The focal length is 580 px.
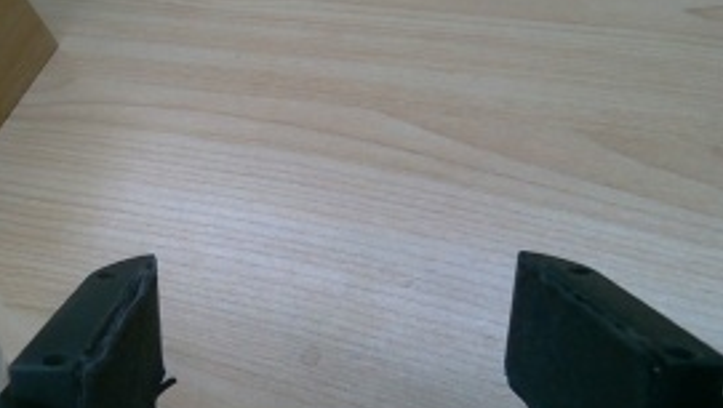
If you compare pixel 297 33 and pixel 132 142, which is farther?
pixel 297 33

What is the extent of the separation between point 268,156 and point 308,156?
0.014 meters

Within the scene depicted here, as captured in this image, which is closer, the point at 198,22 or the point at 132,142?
the point at 132,142

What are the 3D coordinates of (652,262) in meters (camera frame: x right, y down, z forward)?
(0.072, 0.015, 0.156)

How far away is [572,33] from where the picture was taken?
0.205 meters

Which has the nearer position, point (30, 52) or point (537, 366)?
point (537, 366)

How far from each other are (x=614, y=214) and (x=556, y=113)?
0.126ft

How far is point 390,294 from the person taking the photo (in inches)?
6.21

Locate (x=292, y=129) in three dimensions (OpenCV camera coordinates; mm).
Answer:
(-24, -25, 196)

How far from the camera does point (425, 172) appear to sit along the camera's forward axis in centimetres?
18.0

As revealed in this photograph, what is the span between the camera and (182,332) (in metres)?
0.157

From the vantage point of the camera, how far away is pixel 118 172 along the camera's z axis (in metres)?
0.194

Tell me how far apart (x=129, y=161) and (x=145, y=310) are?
12.5 cm

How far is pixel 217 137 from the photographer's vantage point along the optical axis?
0.198 m

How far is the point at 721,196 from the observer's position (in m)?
0.165

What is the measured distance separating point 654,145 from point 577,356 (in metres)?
0.112

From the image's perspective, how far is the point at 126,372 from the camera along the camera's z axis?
75 mm

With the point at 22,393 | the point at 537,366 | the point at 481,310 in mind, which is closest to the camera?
the point at 22,393

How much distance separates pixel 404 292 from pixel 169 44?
144 millimetres

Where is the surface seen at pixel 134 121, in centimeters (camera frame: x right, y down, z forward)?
(-8.3, -3.1, 20.7)

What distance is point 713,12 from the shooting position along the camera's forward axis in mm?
202

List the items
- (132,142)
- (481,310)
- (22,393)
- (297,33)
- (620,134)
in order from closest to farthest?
(22,393)
(481,310)
(620,134)
(132,142)
(297,33)
